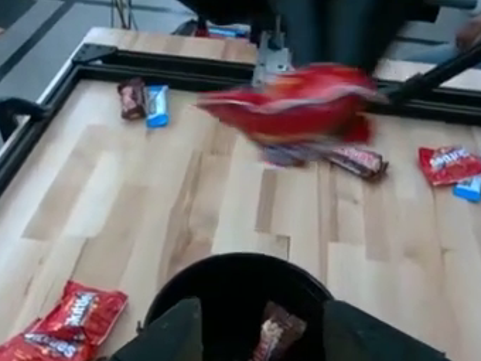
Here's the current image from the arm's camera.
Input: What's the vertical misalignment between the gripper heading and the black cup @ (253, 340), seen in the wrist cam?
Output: down: 17.4cm
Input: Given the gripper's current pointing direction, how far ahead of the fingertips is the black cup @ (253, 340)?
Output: approx. 26.6cm
